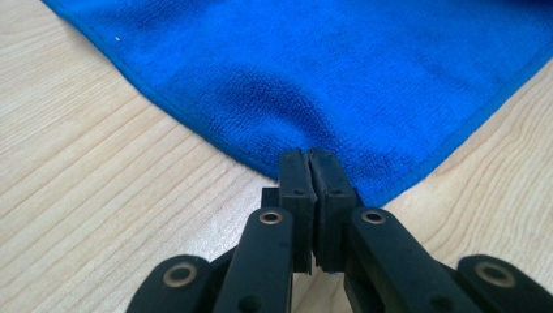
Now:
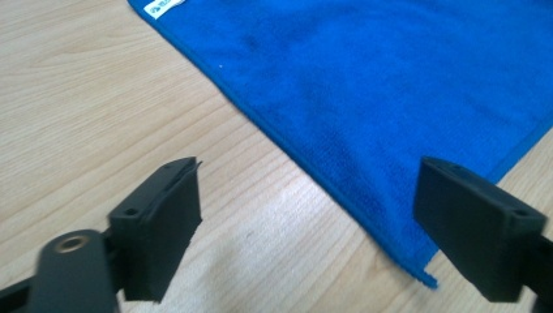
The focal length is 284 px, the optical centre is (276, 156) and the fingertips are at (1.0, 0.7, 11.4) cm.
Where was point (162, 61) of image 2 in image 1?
[70, 60]
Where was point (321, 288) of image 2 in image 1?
out of view
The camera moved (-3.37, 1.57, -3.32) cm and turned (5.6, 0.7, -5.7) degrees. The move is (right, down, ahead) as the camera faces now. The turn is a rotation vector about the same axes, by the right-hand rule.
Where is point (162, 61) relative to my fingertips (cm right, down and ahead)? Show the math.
Same point in image 1: (70, 60)
Lens distortion: small
Without the rotation = (70, 60) rotated by (-5.6, -0.7, 5.7) degrees = (80, 70)
Shift in x = 80 − 162 = -82 px
Pixels from centre = 80 − 276 = -196 px
Depth = (focal length × move right − pixels from centre × move ahead) / shift = (284 × (-3.37) − (-196) × (-3.32)) / (-82) = (-957.08 − 650.72) / (-82) = -1607.8 / (-82) = 19.6 cm
Right of the camera = (x − centre x) × depth / focal length = (162 − 276) × 19.6 / 284 = -7.9 cm
Down from the camera = (y − centre y) × depth / focal length = (61 − 156) × 19.6 / 284 = -6.6 cm
From the fingertips = (right, down, depth) − fingertips = (-7.9, -6.6, 19.6) − (1.0, 0.7, 11.4) = (-8.9, -7.3, 8.2) cm
Is that point where the fingertips would close? no
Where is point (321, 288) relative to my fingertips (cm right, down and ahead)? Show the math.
Same point in image 1: out of view, so can't triangulate
Depth ≈ 12.1 cm
Right of the camera = (x − centre x) × depth / focal length = (321 − 276) × 12.1 / 284 = 1.9 cm
Down from the camera = (y − centre y) × depth / focal length = (288 − 156) × 12.1 / 284 = 5.6 cm
From the fingertips = (right, down, depth) − fingertips = (1.9, 5.6, 12.1) − (1.0, 0.7, 11.4) = (0.9, 4.9, 0.7) cm
Is that point where the fingertips would close? no
